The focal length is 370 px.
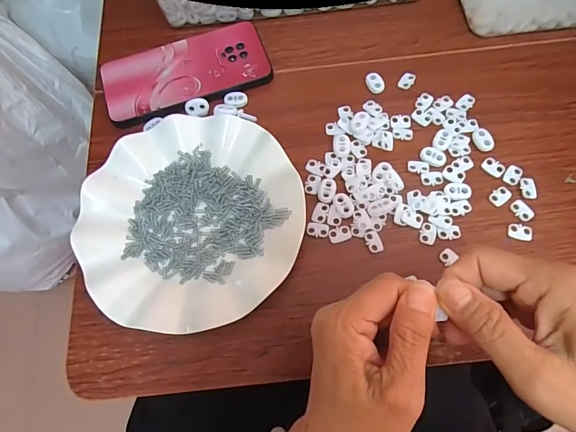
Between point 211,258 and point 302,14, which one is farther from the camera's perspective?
point 302,14

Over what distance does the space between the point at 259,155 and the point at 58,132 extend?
43.3cm

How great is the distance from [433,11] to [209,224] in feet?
1.066

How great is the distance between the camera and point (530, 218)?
12.16 inches

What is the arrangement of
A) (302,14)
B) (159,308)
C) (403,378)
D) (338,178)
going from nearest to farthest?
(403,378)
(159,308)
(338,178)
(302,14)

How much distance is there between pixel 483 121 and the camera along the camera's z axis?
1.130 ft

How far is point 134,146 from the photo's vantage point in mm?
330

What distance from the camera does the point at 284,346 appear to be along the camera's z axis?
29.1cm

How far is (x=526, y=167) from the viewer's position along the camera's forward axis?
12.83 inches

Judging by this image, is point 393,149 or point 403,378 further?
point 393,149

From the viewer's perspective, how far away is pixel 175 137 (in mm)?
337

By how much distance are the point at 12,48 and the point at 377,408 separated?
26.83 inches

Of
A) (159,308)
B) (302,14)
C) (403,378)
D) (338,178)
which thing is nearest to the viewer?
(403,378)

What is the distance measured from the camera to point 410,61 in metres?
0.369

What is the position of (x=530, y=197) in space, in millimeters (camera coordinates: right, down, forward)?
(208, -16, 314)

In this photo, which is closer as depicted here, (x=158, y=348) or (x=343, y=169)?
(x=158, y=348)

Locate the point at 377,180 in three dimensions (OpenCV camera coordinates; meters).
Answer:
(0.079, -0.031, 0.323)

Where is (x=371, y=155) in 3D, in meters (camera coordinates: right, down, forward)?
(0.077, -0.055, 0.337)

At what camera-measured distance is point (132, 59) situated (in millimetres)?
375

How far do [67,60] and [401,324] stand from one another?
0.713 m

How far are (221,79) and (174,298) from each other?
21.6 centimetres

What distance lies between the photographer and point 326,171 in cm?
33.3

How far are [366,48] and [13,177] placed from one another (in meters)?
0.521
